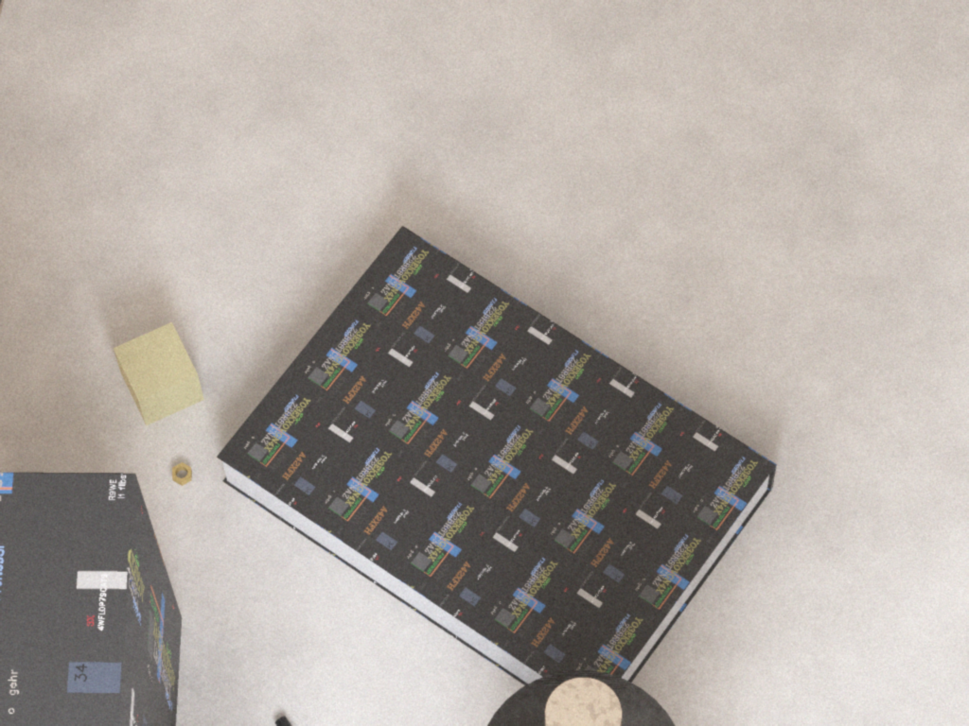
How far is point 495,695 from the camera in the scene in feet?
5.133

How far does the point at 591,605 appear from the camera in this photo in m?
1.547

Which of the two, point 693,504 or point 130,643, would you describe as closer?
point 130,643

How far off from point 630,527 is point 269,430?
0.188 metres

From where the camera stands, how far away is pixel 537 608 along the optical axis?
154.7 centimetres

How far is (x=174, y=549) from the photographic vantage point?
1599mm

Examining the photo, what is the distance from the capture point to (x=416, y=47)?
5.623ft

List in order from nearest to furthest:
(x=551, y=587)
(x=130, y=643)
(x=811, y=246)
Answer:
(x=130, y=643) < (x=551, y=587) < (x=811, y=246)

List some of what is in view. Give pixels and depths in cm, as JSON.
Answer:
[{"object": "nut", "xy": [182, 468], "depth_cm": 161.4}, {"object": "cube", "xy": [159, 373], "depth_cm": 160.2}]

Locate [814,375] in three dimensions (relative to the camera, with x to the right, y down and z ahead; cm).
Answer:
(17.1, 0.7, 163.1)

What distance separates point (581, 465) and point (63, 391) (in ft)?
0.903

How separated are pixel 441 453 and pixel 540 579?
8.3cm

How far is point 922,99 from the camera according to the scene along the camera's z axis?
1695 millimetres

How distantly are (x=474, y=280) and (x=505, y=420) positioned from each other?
3.14 inches

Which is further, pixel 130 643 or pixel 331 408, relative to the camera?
pixel 331 408

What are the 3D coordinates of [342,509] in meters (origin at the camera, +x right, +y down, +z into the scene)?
(-0.071, 0.073, 1.570)

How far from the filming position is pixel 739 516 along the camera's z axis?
158.0 cm

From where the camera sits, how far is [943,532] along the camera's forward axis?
1.595m
